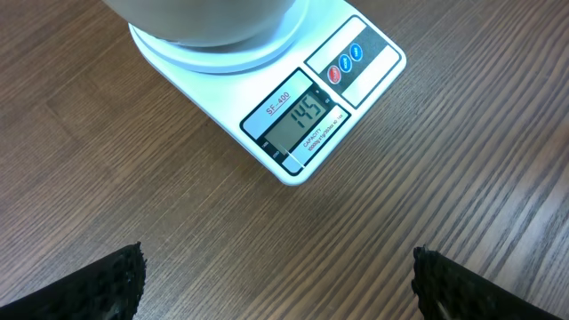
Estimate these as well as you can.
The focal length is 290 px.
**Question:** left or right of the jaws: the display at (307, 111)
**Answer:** I'm going with right.

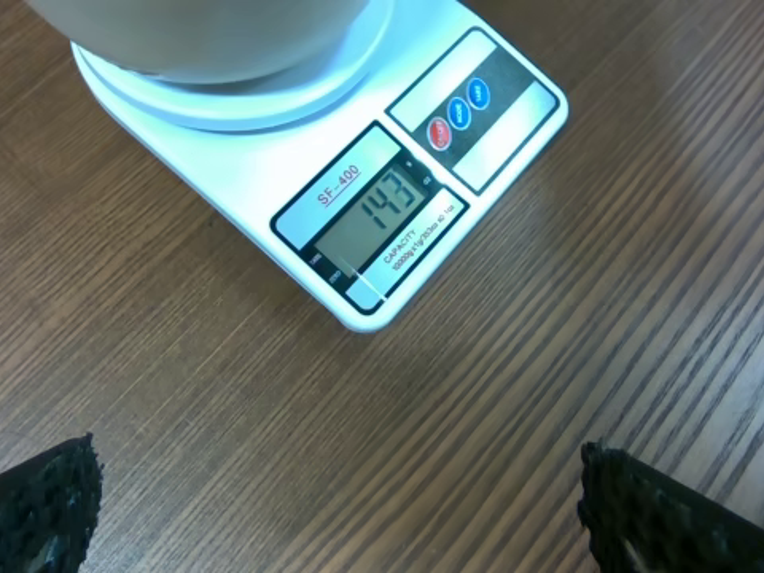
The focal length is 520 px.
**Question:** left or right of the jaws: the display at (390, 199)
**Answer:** I'm going with right.

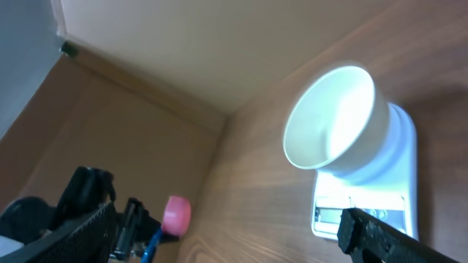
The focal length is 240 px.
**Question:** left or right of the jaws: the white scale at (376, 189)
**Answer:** I'm going with right.

